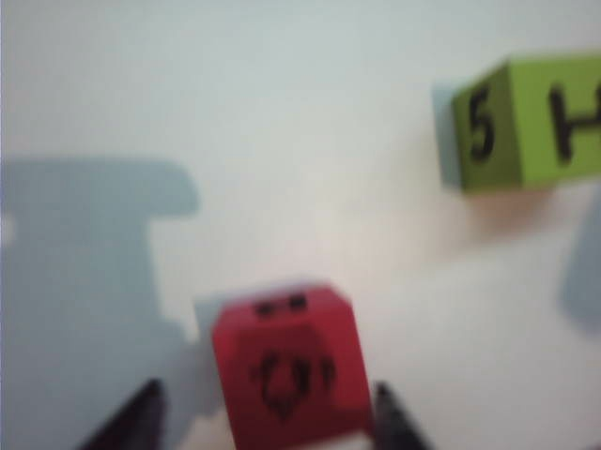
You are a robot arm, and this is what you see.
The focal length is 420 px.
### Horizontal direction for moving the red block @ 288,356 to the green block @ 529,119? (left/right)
right

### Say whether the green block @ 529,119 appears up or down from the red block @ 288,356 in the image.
up

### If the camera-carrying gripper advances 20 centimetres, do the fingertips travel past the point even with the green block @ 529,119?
yes

